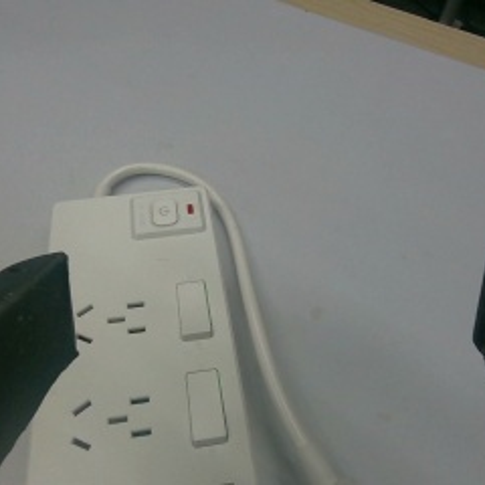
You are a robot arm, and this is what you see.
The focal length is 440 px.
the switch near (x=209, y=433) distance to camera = 17 centimetres
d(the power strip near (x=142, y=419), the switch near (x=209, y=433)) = 3 centimetres
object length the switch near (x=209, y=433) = 3 centimetres
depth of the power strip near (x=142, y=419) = 17 centimetres
